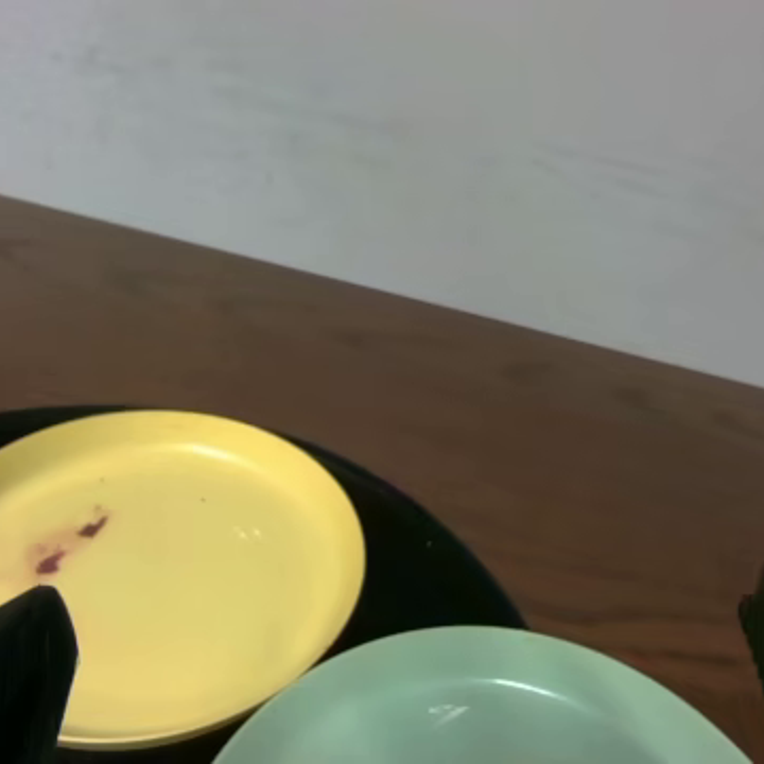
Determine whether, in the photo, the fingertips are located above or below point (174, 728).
above

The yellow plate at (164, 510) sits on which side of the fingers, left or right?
left

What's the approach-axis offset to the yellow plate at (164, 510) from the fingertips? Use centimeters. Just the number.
20.9

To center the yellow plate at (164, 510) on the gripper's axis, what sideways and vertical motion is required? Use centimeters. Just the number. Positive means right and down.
-11.3, 12.8

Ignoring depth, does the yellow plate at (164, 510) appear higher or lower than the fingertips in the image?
higher

